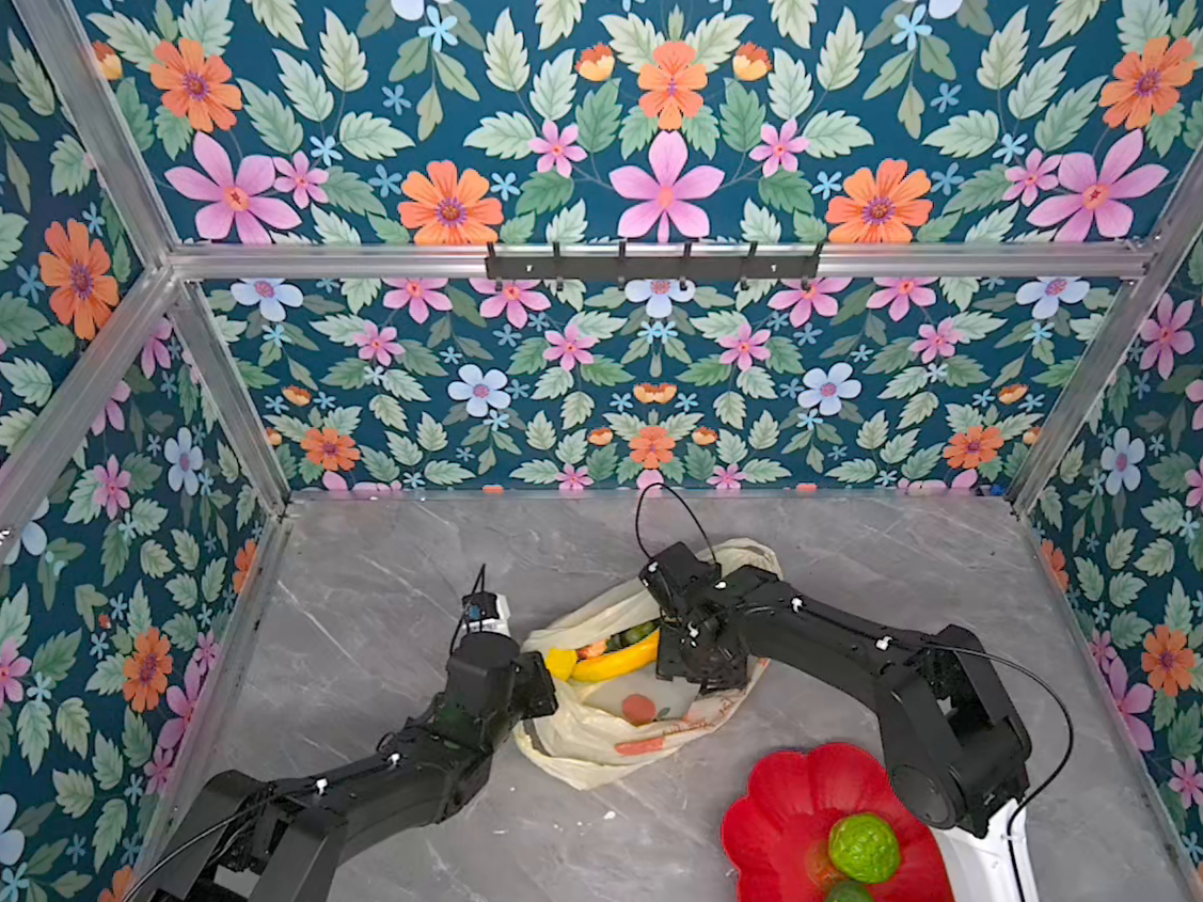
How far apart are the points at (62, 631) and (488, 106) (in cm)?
70.9
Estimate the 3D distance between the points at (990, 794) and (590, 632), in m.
0.48
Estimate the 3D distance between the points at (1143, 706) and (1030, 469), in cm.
39.1
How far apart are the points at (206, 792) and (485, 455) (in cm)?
80.1
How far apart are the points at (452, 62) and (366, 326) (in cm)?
35.0
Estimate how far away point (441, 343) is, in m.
1.06
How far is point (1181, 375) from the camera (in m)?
0.94
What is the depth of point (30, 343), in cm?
76.1
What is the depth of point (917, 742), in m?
0.56
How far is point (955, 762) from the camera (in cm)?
56.3
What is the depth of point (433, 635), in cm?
107.0
